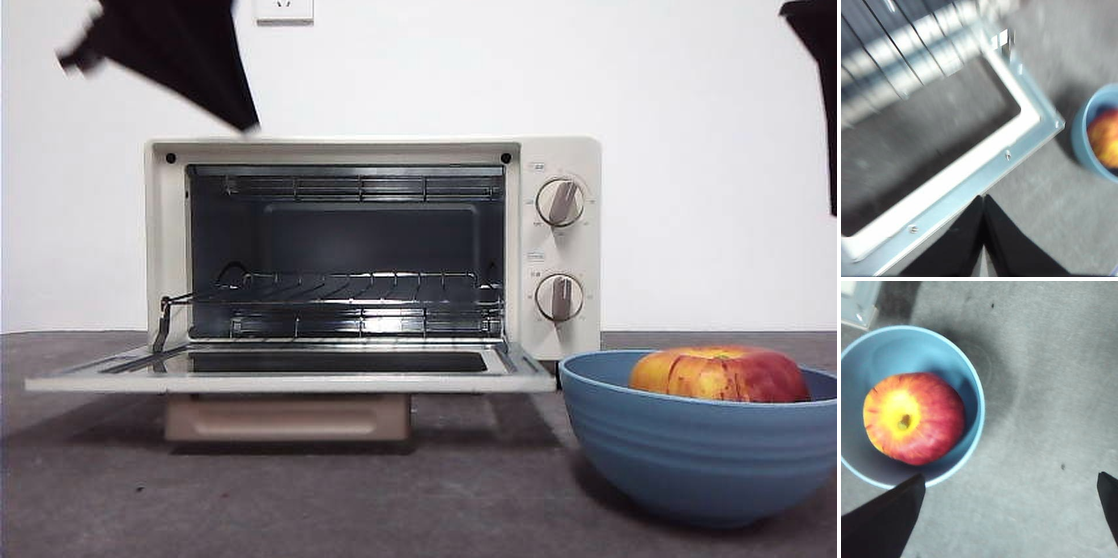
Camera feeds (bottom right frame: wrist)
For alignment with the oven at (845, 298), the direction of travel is left.
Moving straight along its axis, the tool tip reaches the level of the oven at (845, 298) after 0.15 m.
